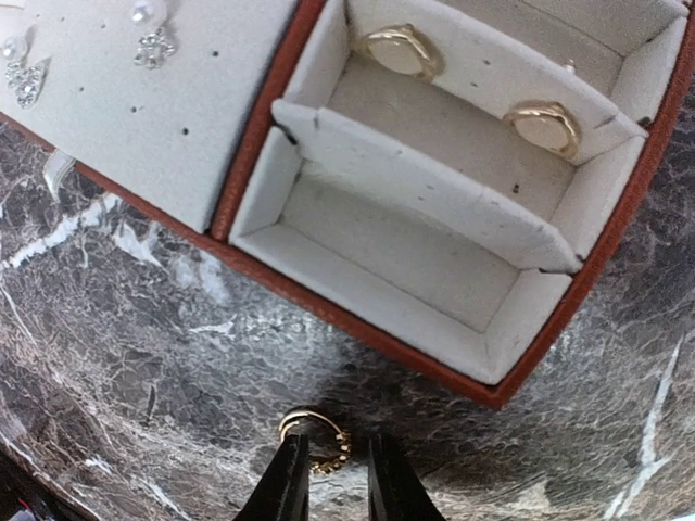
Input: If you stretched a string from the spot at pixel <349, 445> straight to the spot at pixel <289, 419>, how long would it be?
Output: About 0.7 in.
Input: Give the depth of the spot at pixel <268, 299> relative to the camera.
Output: About 3.6 in.
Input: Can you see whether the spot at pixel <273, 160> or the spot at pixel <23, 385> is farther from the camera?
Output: The spot at pixel <23, 385>.
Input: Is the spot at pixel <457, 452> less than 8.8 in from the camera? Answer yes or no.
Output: Yes.
